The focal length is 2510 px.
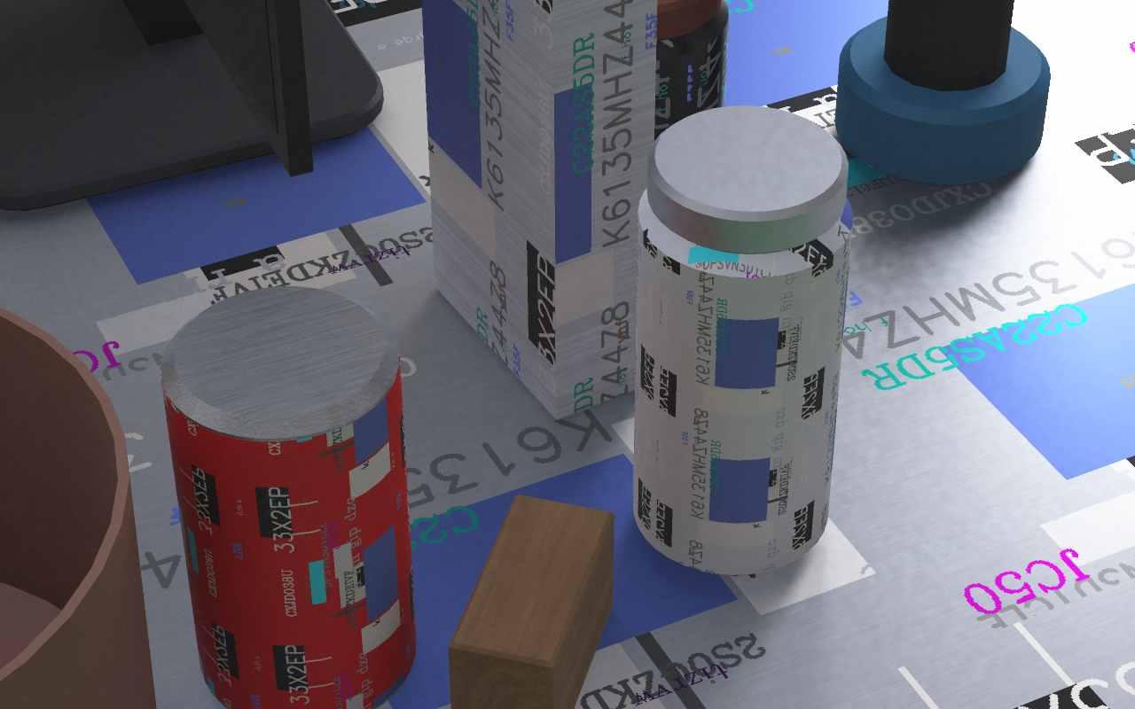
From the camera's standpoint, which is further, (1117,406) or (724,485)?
(1117,406)

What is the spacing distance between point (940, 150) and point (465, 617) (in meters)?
0.32

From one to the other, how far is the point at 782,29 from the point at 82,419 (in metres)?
0.44

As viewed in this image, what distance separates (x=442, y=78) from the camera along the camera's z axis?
845 mm

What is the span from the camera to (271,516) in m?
0.69

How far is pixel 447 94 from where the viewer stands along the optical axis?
2.777 ft

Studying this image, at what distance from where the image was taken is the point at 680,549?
2.592ft

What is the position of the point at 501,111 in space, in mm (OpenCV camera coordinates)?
(-21, -79, 812)

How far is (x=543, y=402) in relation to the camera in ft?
2.83

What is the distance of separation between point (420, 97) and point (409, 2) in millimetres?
75

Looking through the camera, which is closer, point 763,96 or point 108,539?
point 108,539

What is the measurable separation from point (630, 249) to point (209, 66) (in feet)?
0.86

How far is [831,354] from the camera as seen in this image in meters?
0.75

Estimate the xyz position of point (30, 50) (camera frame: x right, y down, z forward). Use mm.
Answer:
(-219, -124, 1024)

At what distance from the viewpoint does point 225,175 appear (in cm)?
97.2

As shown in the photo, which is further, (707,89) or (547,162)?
(707,89)

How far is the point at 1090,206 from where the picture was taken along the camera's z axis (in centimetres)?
95.4
